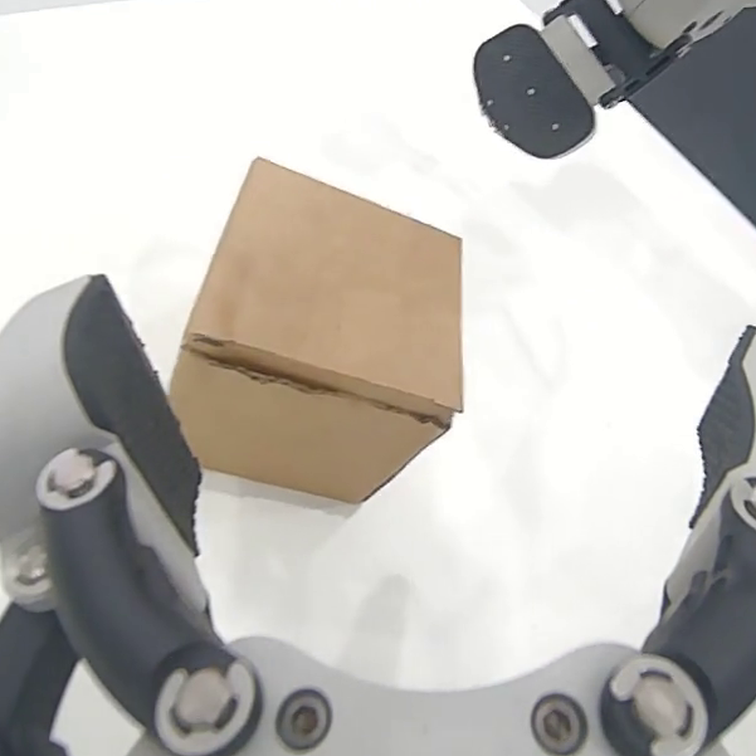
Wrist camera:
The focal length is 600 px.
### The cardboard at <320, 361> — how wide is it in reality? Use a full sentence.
The width of the cardboard at <320, 361> is 81 millimetres.

